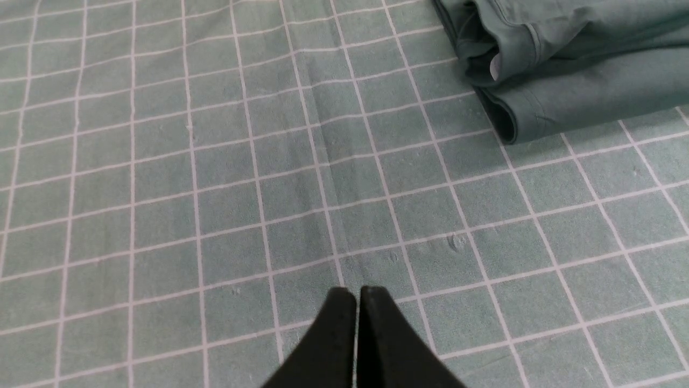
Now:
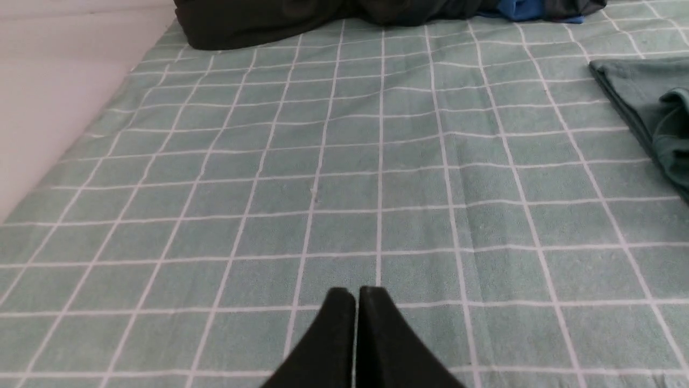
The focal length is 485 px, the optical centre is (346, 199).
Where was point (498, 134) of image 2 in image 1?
[340, 47]
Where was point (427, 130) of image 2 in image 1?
[280, 48]
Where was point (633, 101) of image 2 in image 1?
[446, 1]
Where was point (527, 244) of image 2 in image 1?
[367, 152]
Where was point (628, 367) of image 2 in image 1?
[433, 235]
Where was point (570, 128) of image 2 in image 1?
[397, 32]
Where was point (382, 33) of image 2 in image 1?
out of view
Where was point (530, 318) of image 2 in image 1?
[371, 211]
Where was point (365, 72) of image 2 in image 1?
out of view
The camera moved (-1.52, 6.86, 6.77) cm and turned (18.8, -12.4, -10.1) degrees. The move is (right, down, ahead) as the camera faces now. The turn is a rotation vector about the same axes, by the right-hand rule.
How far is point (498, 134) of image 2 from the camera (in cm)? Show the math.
Match in image 1: (340, 47)
Lens distortion: small
Without the rotation = (340, 47) rotated by (-18.8, 12.4, 10.1) degrees = (457, 220)
Parallax in y = 220 - 134 = 86 px
Pixels from centre = 220 - 199 = 21 px
Depth = (focal length · move down - pixels from centre · move ahead) / parallax = (485 · 6.86 - 21 · 6.77) / 86 = (3327.1 - 142.17) / 86 = 3184.93 / 86 = 37.0 cm
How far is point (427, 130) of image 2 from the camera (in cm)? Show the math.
Match in image 1: (280, 48)
Lens distortion: small
Without the rotation = (280, 48) rotated by (-18.8, 12.4, 10.1) degrees = (399, 212)
Parallax in y = 212 - 130 = 82 px
Pixels from centre = 212 - 199 = 13 px
Depth = (focal length · move down - pixels from centre · move ahead) / parallax = (485 · 6.86 - 13 · 6.77) / 82 = (3327.1 - 88.01) / 82 = 3239.09 / 82 = 39.5 cm
